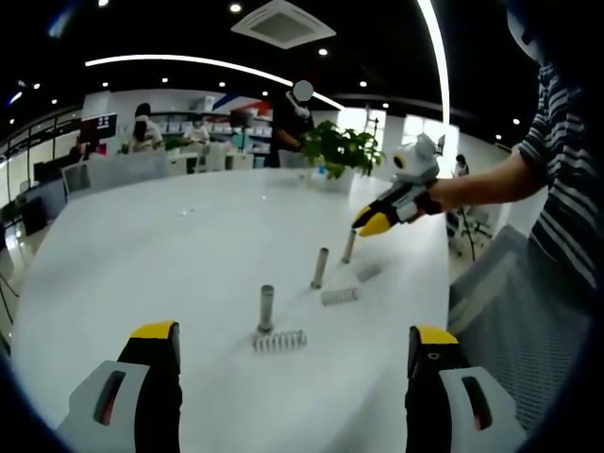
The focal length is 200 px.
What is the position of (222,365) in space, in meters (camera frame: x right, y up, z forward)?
(-0.070, -0.120, 0.146)

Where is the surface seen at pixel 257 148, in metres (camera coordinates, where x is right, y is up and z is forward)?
(-1.010, 2.110, 4.522)

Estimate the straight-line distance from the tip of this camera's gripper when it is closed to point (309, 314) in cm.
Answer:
11.5

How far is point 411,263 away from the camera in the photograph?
362 mm

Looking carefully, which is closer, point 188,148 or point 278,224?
point 278,224

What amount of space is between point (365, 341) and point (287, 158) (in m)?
1.490

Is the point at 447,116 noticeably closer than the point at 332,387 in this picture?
No

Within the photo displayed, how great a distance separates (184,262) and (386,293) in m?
0.316

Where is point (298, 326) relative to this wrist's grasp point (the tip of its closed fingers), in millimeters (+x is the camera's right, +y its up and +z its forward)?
(-3, -43, 91)

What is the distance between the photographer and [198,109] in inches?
149.30

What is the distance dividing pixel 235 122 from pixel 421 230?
390.1cm

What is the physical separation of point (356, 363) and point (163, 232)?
41.0 cm

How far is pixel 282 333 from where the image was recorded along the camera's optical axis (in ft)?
0.628

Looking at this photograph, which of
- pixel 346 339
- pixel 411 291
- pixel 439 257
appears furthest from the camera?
pixel 439 257

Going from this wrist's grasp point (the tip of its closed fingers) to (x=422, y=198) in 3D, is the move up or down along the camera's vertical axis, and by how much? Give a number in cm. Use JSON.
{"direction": "up", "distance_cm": 11.5}

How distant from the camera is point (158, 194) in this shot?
591mm

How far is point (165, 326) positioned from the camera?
82 millimetres

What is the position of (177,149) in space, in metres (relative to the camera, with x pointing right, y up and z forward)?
(-2.027, 1.432, 2.707)

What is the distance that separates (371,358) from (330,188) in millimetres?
768

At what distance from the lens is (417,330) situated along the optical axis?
0.298 ft

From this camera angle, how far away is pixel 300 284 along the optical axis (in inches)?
10.83

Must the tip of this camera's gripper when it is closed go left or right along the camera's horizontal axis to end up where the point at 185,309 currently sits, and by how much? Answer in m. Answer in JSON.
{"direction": "left", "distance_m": 0.136}

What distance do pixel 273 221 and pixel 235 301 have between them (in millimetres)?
273

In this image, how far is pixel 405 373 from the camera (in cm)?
14.9

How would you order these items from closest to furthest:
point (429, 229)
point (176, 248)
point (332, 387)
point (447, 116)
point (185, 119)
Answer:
point (332, 387)
point (176, 248)
point (429, 229)
point (447, 116)
point (185, 119)

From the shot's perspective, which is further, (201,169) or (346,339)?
(201,169)

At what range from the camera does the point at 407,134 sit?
3976 mm
